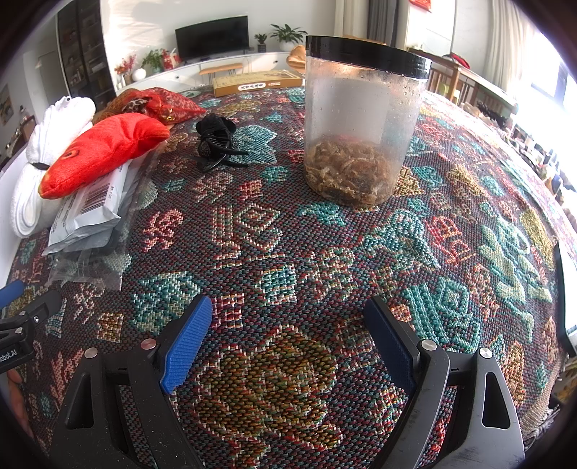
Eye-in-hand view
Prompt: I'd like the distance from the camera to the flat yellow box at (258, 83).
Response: 35.7 centimeters.

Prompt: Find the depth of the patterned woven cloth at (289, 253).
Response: 13.8 centimeters.

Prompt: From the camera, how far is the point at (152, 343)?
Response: 6.6 centimeters.

